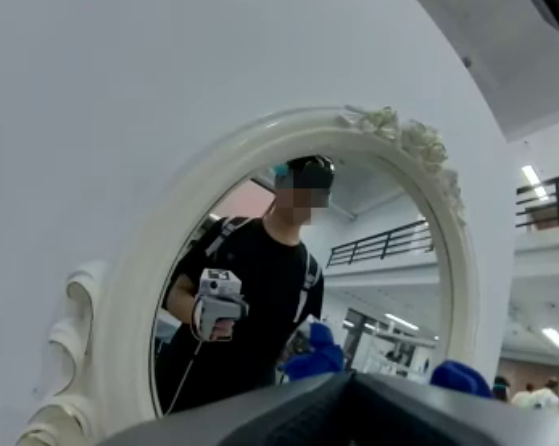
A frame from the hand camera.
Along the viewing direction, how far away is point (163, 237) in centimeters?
Close to 24.6 centimetres.
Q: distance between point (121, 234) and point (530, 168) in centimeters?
I'd say 571.6 centimetres.
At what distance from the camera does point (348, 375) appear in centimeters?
The depth is 9.4 centimetres.
